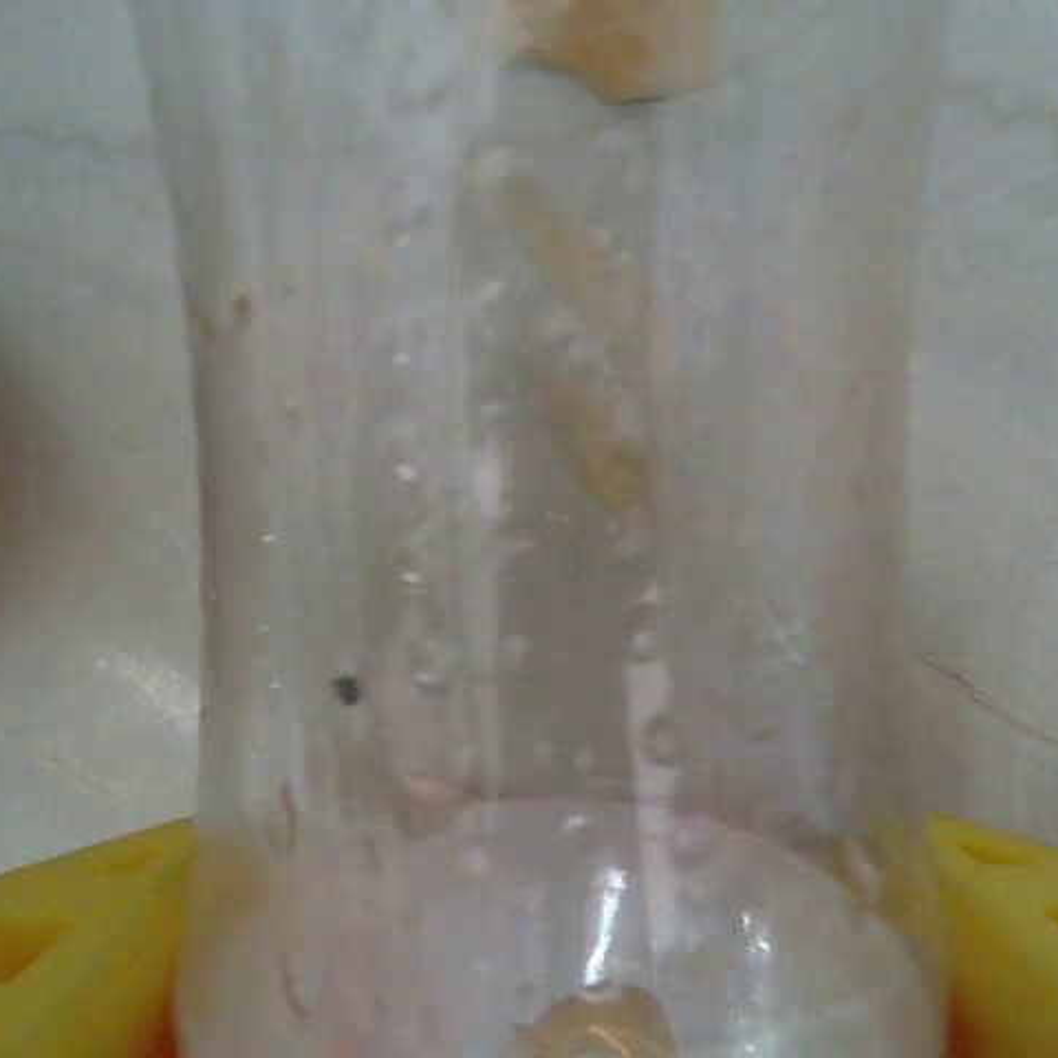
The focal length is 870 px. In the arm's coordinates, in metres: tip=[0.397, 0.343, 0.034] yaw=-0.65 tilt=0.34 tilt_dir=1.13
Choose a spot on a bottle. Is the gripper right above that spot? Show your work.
Bottle: at (547, 274)
Where the gripper would land: (563, 795)
Gap right in the image ≈ -0.001 m
Gap up in the image ≈ 0.062 m
Image right, in the arm's axes = (cos(yaw), sin(yaw)) = (cos(-0.65), sin(-0.65)) = (0.796, -0.605)
Image up, in the arm's axes = (-sin(yaw), cos(yaw)) = (0.605, 0.796)
Move = gap right × image right + gap up × image up = -0.001 × (0.796, -0.605) + 0.062 × (0.605, 0.796) = (0.037, 0.050) m
Target = tip + move = (0.397, 0.343) + (0.037, 0.050) = (0.434, 0.393) m
Distance to move = √(0.037² + 0.050²) = 0.062 m
Lined up (within 0.02 m)? 0.062 ≥ 0.02, so no
